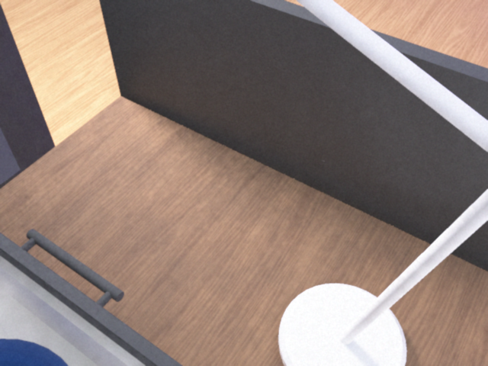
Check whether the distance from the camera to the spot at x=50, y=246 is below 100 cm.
Yes.
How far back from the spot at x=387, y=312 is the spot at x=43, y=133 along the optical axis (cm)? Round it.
50
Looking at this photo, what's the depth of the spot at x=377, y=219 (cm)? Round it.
62
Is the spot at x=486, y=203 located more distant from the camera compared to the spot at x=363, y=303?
No.
